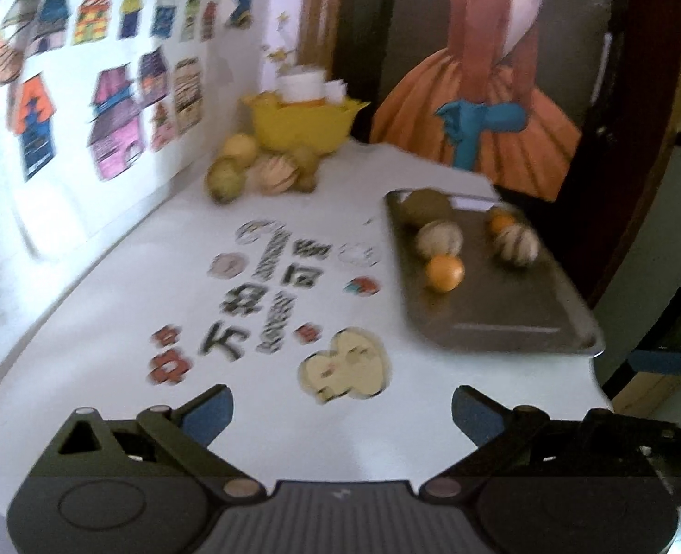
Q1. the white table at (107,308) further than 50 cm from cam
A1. No.

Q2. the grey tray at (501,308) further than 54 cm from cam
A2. No.

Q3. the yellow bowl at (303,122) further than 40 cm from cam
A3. Yes.

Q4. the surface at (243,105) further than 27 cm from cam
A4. Yes.

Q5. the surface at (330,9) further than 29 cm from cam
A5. Yes.

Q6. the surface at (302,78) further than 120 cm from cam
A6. No.

